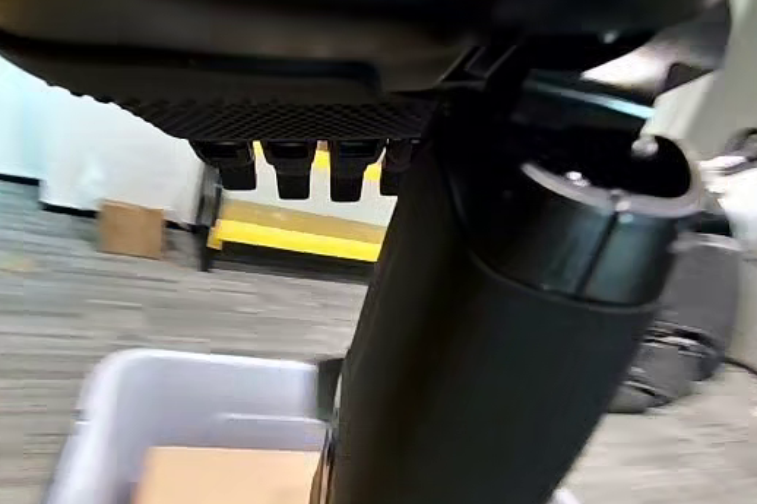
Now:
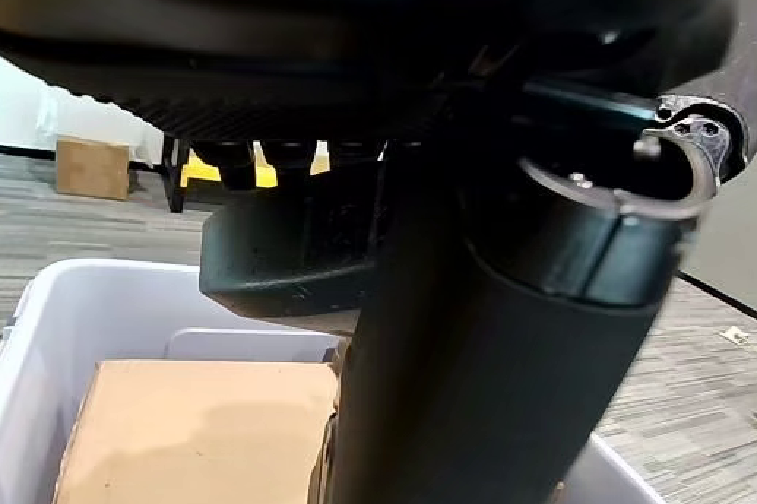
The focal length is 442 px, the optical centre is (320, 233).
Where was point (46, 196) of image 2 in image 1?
[86, 254]
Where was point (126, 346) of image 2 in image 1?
[170, 430]
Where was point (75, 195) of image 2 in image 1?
[113, 253]
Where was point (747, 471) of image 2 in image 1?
out of view
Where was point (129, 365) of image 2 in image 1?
[175, 453]
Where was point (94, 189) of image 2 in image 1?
[131, 248]
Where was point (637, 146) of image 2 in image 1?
on the gripper
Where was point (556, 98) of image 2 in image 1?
on the gripper
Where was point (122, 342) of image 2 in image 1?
[167, 425]
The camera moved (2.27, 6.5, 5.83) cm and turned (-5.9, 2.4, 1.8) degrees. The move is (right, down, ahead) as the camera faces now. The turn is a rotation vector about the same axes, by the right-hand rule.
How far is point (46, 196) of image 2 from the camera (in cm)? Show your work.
Same point in image 1: (86, 254)
Lens distortion: small
Corrected for the turn = (86, 254) rotated by (5.9, -2.4, -1.8) degrees = (62, 216)
Disparity in y = 216 - 196 = 20 px
Pixels from centre = 216 - 233 = -17 px
Depth = (focal length * move down - pixels from centre * move ahead) / disparity = (442 * 6.5 - (-17) * 5.83) / 20 = (2873 - (-99.11)) / 20 = 2972.11 / 20 = 148.6 cm
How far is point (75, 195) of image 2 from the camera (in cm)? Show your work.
Same point in image 1: (113, 253)
Lens distortion: small
Corrected for the turn = (113, 253) rotated by (5.9, -2.4, -1.8) degrees = (90, 214)
Disparity in y = 214 - 195 = 19 px
Pixels from centre = 214 - 233 = -19 px
Depth = (focal length * move down - pixels from centre * move ahead) / disparity = (442 * 6.5 - (-19) * 5.83) / 19 = (2873 - (-110.77)) / 19 = 2983.77 / 19 = 157.0 cm
